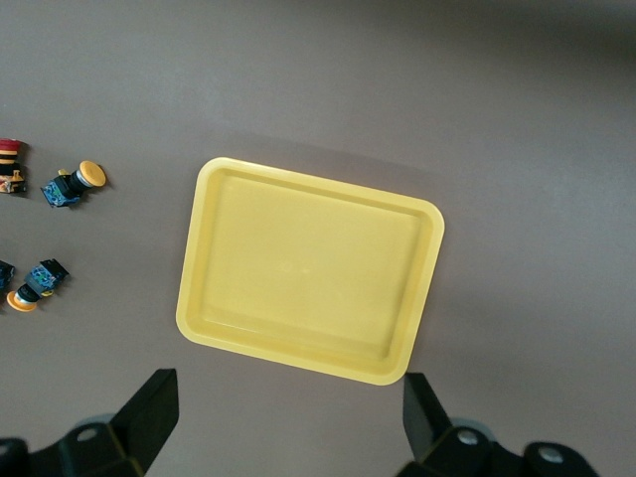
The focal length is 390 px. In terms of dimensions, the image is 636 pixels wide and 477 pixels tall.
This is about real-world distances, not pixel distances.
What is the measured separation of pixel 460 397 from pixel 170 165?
538 millimetres

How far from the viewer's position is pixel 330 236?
541 millimetres

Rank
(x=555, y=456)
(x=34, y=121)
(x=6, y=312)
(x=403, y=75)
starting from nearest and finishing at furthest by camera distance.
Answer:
(x=555, y=456) → (x=403, y=75) → (x=34, y=121) → (x=6, y=312)

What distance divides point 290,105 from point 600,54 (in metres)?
0.402

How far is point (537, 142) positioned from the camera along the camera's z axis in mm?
505

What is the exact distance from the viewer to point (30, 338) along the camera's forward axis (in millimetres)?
597

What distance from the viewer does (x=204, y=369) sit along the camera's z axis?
58.5 cm

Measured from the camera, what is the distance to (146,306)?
57.6 centimetres

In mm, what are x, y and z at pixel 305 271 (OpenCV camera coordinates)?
(-21, 45, 551)

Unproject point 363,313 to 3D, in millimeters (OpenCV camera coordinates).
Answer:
(61, 106, 555)

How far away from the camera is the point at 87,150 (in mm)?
547

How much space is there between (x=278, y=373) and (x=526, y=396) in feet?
1.196

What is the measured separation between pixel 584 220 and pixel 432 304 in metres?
0.233

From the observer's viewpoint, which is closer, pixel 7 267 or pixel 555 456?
pixel 555 456

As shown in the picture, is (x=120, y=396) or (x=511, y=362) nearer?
(x=511, y=362)

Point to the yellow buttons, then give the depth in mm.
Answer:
[35,284], 551 mm

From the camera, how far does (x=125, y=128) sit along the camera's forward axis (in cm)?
53.9

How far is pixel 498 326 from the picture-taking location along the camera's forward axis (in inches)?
21.43
